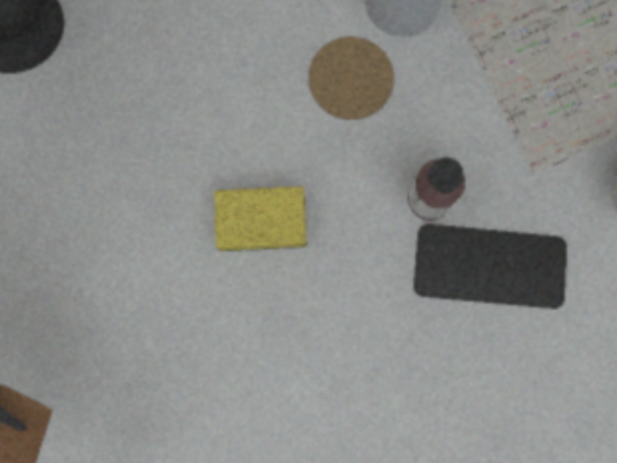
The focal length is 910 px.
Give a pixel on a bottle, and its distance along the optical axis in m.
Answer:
[436, 188], 0.786 m

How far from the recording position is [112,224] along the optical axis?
2.996 feet

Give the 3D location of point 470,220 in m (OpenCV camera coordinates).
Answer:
(0.163, -0.011, 0.907)

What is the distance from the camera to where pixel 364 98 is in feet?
3.024

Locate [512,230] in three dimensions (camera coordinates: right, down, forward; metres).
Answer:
(0.205, -0.001, 0.905)

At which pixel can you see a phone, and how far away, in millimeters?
(490, 266), 892 millimeters

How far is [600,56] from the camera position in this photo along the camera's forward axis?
3.042 ft

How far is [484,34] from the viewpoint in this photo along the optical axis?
0.933 metres

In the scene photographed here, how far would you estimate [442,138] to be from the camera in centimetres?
91.9

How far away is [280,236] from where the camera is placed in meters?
0.871

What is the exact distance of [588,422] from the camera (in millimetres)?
878

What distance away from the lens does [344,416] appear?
34.80 inches
